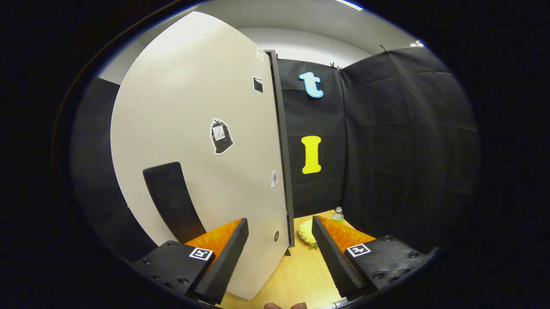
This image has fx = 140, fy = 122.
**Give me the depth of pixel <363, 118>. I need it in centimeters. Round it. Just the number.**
87

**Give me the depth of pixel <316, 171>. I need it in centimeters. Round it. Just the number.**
113

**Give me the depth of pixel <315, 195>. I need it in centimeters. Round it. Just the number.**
118

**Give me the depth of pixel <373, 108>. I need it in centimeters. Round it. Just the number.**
75

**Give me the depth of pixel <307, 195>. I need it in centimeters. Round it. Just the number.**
117

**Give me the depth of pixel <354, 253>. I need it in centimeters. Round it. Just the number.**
6

